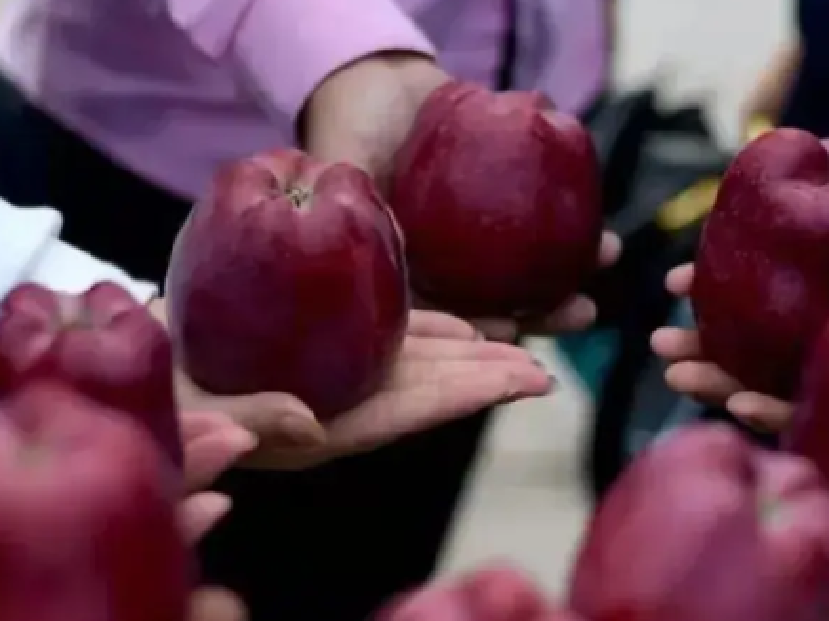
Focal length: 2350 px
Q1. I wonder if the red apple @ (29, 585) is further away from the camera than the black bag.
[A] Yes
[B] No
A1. [B]

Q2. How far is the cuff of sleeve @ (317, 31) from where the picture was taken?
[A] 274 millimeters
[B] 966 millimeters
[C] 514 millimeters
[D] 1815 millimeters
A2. [B]

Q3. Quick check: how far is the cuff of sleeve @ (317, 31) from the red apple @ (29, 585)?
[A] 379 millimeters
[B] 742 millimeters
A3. [A]

